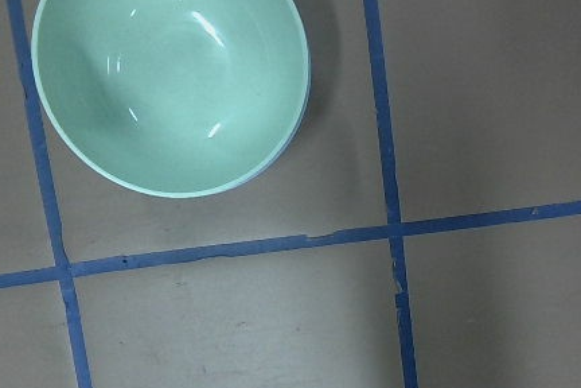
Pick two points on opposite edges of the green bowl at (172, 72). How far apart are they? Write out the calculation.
Actual span: about 15.4 cm
Opposite edges: (34, 65), (308, 65)
Span in pixels = 308 - 34 = 274 px
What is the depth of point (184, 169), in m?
0.400
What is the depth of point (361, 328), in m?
0.461
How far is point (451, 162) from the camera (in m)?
0.445
